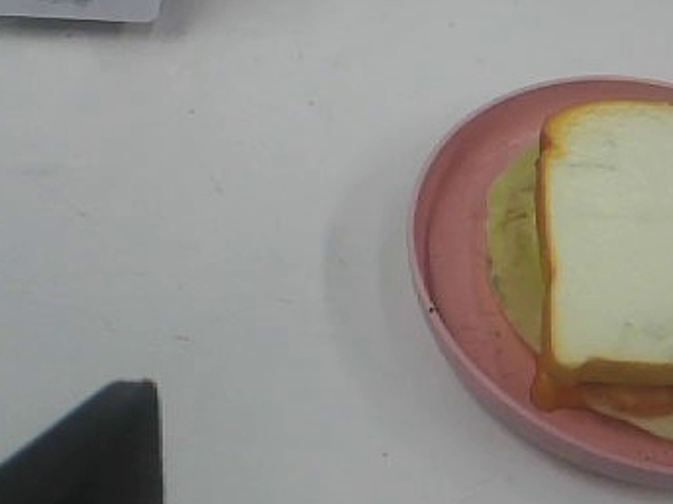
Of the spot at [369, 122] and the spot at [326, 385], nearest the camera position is the spot at [326, 385].
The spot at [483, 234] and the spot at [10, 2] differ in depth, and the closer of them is the spot at [483, 234].
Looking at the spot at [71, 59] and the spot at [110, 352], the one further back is the spot at [71, 59].
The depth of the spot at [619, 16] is 55.4 centimetres.
